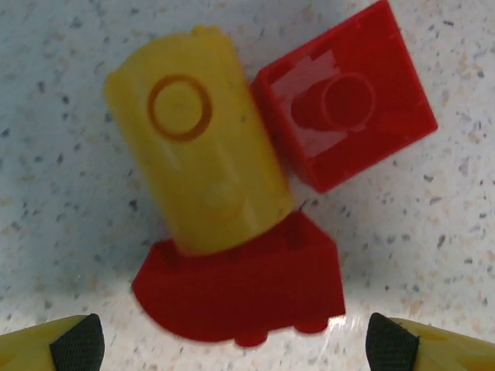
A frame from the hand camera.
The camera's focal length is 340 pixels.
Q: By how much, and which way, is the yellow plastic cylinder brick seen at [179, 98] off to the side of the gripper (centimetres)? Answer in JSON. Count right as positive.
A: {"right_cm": -1.2}
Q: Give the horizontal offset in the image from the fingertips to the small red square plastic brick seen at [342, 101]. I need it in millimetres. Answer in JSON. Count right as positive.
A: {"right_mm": 24}
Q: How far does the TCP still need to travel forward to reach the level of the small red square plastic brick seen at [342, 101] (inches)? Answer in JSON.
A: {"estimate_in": 0.5}
